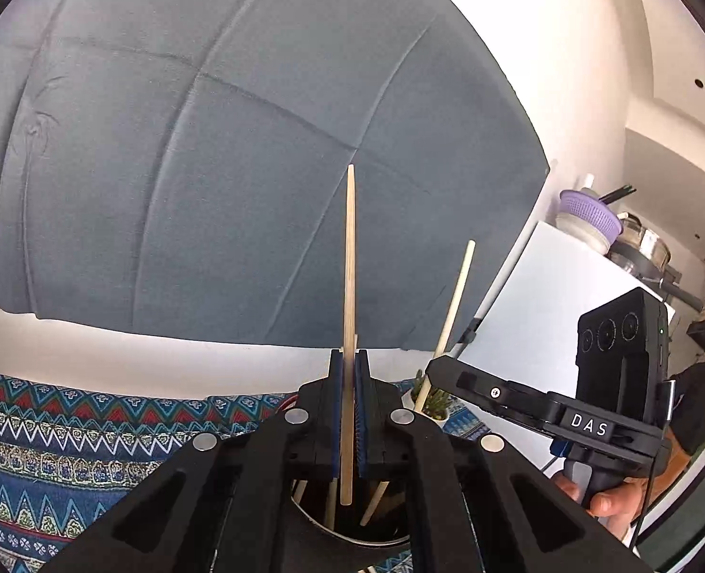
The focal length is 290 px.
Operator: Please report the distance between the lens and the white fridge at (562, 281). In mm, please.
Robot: 664
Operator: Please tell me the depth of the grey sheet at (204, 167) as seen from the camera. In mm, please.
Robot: 249
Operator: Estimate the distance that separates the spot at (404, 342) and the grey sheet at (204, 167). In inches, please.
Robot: 21.2
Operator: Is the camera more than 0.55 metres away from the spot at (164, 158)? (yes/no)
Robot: No.
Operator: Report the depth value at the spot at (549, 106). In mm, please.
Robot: 504
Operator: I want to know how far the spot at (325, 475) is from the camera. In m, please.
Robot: 0.066
